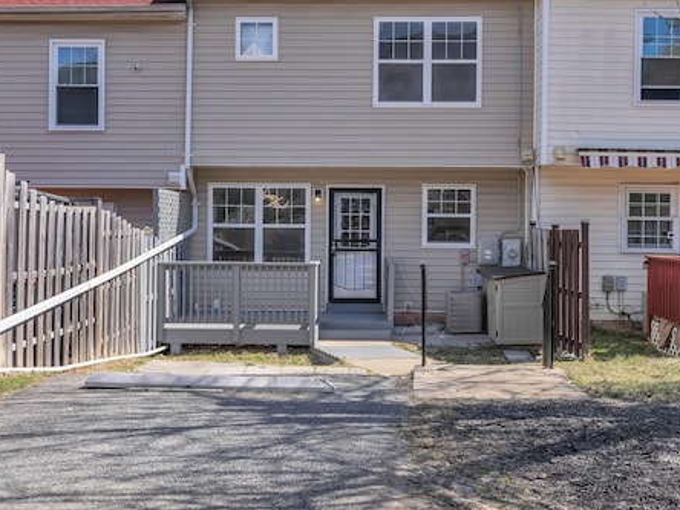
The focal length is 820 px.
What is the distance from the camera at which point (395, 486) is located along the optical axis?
439cm

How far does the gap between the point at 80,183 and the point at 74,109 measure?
1246 millimetres

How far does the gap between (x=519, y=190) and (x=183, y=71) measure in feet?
19.7

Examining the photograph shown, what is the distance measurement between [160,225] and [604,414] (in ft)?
24.8

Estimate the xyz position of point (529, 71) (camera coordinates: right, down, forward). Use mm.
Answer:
(3097, -3010, 13339)

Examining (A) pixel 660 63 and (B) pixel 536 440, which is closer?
(B) pixel 536 440

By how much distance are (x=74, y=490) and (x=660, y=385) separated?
213 inches

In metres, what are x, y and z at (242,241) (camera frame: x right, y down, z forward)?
(-1.69, -0.24, 14.21)

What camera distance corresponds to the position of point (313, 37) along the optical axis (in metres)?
13.4

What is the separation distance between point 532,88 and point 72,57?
7.64 m

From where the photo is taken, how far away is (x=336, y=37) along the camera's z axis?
13388mm

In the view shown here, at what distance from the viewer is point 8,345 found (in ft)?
23.9

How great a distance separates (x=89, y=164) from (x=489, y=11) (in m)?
7.08

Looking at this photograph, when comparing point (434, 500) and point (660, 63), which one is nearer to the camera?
point (434, 500)

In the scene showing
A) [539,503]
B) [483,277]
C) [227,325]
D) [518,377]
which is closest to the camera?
[539,503]

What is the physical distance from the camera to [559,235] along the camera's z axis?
34.7 feet

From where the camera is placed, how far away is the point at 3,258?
7.18 meters

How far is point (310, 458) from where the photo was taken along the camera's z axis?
487 centimetres

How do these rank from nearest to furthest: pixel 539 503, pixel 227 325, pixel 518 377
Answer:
pixel 539 503, pixel 518 377, pixel 227 325

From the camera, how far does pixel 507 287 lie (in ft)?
38.9

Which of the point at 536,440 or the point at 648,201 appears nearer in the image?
the point at 536,440

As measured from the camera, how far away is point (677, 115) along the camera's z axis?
42.4 ft

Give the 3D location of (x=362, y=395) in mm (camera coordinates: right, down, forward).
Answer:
(185, 1173, 6880)
